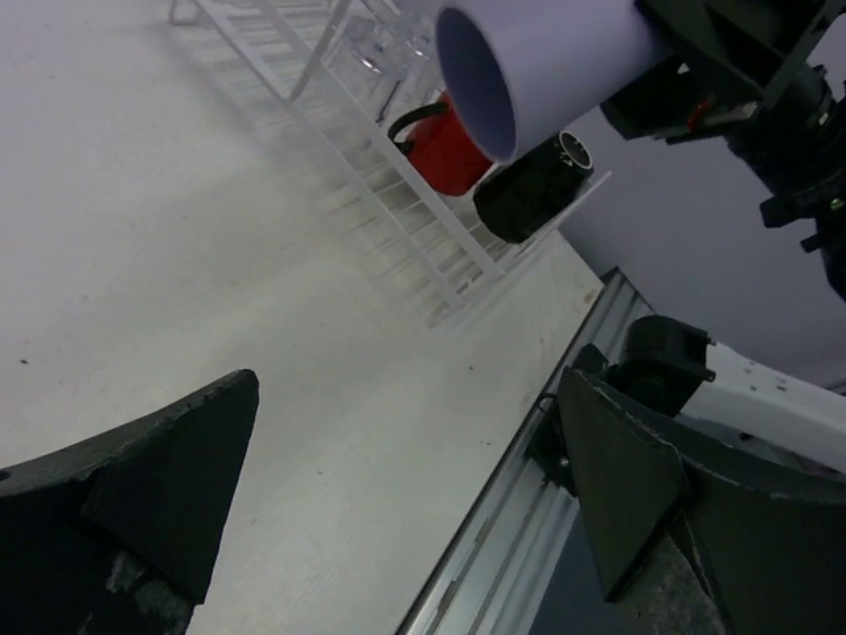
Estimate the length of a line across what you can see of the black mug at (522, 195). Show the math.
True span ≈ 12.6 cm
Edge pixels: (485, 226), (583, 147)
Apparent span = √((583 - 485)² + (226 - 147)²) = 126 px
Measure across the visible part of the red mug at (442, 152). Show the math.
True span ≈ 10.3 cm
Edge pixels: (414, 110), (468, 191)
Apparent span = √((468 - 414)² + (191 - 110)²) = 97 px
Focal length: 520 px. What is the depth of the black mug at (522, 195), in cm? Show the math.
Distance = focal length × true span / apparent span = 520 × 12.6 / 126 = 52.0 cm
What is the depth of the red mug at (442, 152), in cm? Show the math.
Distance = focal length × true span / apparent span = 520 × 10.3 / 97 = 55.2 cm
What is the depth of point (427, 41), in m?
0.495
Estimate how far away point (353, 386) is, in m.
0.428
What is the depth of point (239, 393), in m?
0.135
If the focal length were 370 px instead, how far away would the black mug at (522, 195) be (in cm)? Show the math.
Distance = focal length × true span / apparent span = 370 × 12.6 / 126 = 37.0 cm
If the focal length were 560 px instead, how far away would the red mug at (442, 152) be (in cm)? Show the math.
Distance = focal length × true span / apparent span = 560 × 10.3 / 97 = 59.5 cm
